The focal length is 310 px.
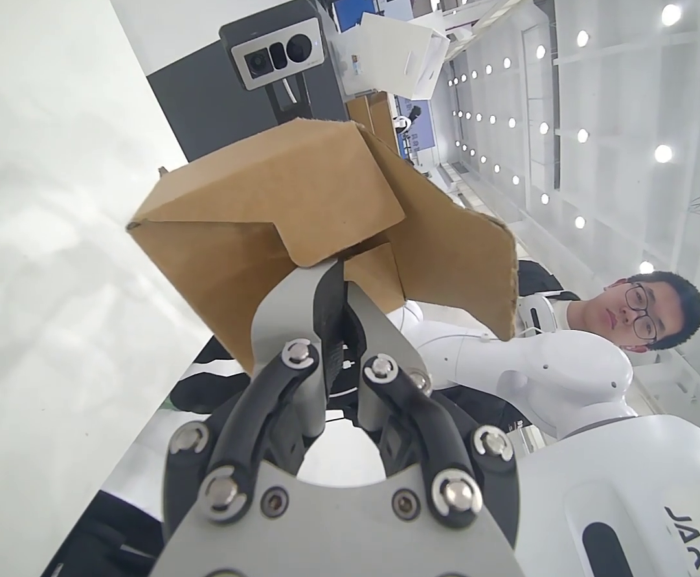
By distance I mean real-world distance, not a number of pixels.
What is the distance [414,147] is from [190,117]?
262.13 inches

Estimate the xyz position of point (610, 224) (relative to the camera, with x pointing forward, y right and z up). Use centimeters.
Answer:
(446.6, 384.1, 94.8)

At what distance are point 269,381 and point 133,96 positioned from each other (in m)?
0.580

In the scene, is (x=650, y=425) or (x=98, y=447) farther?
(x=98, y=447)

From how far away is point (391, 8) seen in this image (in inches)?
212.95

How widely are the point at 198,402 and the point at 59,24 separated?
114.3 cm

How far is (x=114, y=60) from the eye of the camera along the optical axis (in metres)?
0.420

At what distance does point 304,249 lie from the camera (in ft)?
0.330

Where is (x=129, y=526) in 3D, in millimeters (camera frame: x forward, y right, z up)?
(675, -524, -565)

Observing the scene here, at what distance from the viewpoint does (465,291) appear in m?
0.095

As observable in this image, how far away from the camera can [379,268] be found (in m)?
0.136

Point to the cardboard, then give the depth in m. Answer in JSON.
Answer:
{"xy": [329, 218], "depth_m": 0.099}

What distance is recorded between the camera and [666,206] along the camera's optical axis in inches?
141.59

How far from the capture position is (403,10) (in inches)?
214.68

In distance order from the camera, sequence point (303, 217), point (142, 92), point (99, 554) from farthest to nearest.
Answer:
point (99, 554), point (142, 92), point (303, 217)

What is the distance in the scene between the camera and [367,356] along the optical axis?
9.4 centimetres

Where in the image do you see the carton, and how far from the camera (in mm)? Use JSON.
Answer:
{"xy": [272, 218], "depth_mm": 94}

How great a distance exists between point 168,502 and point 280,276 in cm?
7.2

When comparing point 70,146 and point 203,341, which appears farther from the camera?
point 203,341
